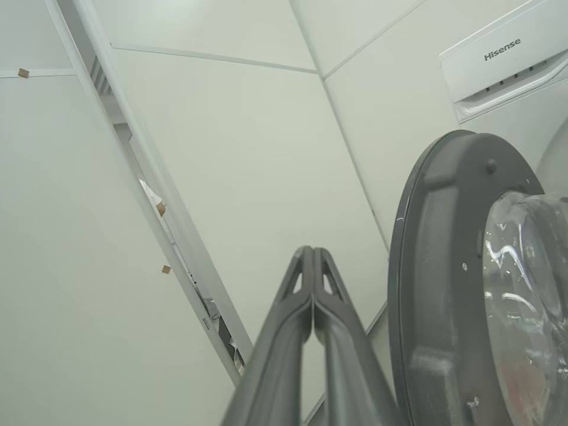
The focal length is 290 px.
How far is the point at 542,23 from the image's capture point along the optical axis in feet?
1.169

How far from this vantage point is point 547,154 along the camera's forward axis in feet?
1.298

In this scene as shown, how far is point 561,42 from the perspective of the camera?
34.5 centimetres

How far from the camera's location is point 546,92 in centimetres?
37.0

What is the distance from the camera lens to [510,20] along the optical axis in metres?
0.385

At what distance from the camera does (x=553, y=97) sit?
0.366 meters
